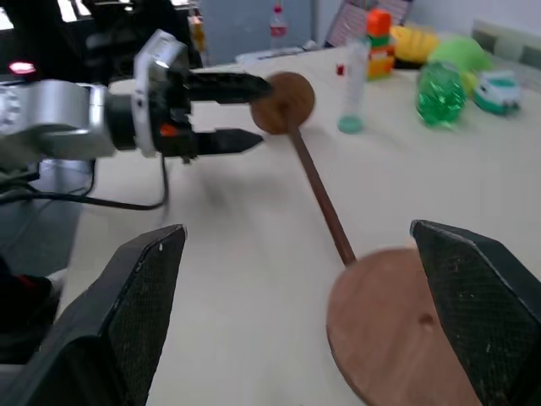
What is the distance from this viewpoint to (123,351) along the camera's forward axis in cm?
6.1

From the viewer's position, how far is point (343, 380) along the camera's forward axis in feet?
0.713

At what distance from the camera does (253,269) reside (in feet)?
0.950

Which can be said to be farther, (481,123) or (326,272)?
(481,123)

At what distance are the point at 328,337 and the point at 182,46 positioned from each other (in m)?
0.270

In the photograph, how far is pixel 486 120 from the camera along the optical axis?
46.0cm

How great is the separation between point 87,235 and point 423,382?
12.47 inches

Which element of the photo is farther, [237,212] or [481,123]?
[481,123]

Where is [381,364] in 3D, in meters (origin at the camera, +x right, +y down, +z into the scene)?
(0.074, 0.104, 0.213)

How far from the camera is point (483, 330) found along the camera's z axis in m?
0.069

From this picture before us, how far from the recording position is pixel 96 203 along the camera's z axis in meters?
0.358

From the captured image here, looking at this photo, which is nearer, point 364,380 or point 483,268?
point 483,268

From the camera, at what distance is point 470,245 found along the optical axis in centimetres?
7.4

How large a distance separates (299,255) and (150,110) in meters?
0.174

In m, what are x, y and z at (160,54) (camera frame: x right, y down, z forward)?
(-0.091, -0.127, 0.282)

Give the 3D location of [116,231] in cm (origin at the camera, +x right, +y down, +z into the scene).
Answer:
(-15.2, 2.9, 33.6)

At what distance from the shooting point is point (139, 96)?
10.34 inches

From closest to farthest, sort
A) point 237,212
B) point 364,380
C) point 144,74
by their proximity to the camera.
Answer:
point 364,380, point 144,74, point 237,212

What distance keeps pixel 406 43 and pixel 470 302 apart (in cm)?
64.8

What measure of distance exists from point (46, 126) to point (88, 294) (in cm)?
24.7

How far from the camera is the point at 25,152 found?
272 millimetres

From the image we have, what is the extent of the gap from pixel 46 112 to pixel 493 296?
0.985 feet

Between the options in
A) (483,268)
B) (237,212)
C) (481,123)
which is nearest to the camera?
(483,268)
